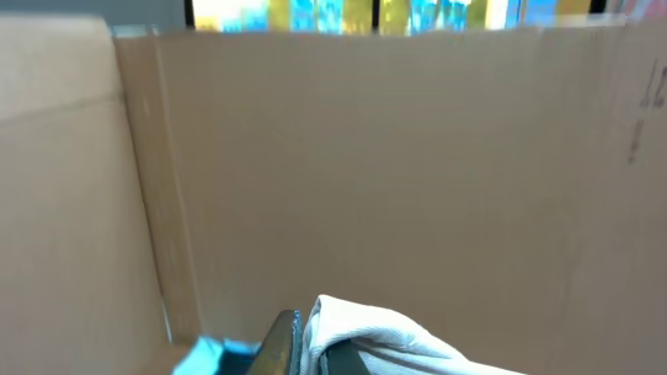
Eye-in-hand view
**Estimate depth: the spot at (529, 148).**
0.736 metres

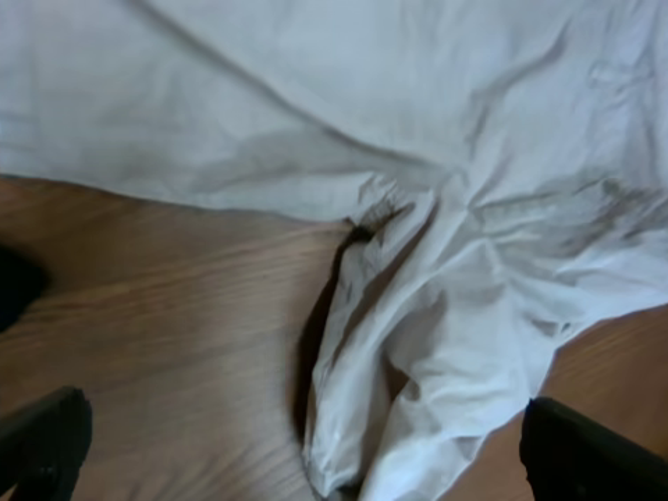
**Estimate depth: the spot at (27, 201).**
0.286 metres

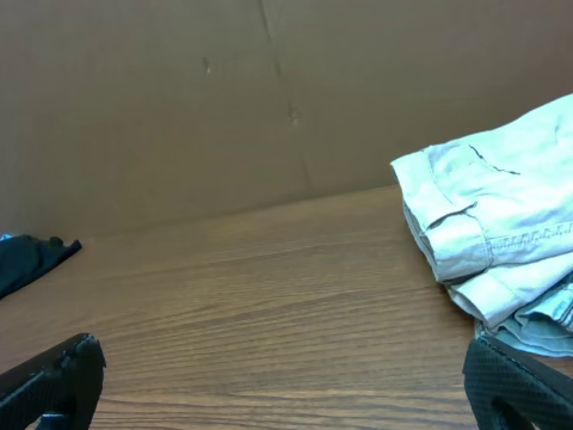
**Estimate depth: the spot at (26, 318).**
0.534 metres

